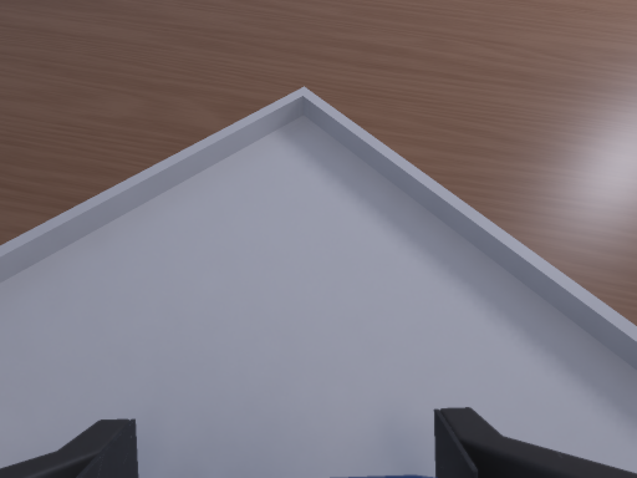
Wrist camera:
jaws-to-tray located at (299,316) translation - right 0.1 cm / up 2.1 cm / forward 5.8 cm
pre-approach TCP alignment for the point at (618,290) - right 12.7 cm / up 2.9 cm
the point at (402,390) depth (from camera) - 15.4 cm
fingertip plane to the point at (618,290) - 6.7 cm
